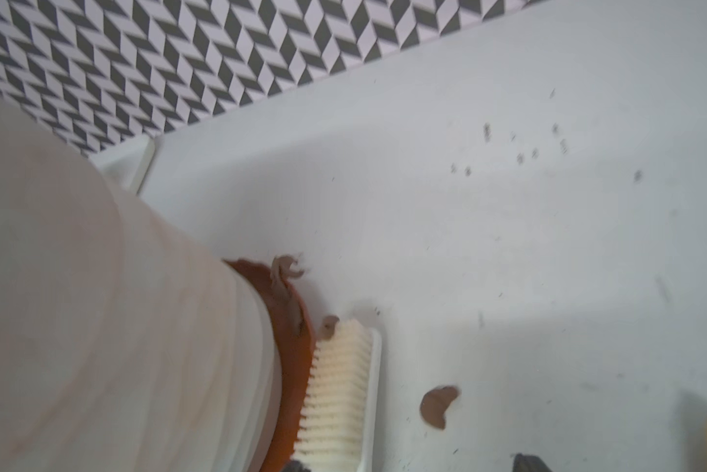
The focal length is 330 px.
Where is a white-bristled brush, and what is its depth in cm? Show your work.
Location: (337, 415)
Opposite edges: (297, 436), (372, 442)
Apparent span = √((372 - 297)² + (442 - 436)²) = 75 px
Actual span ≈ 4.1 cm
Distance from the camera = focal length · actual span / apparent span = 330 · 4.1 / 75 = 18.0 cm
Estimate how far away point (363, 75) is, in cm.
37.0
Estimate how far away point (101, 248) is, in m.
0.118
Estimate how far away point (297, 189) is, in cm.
31.3
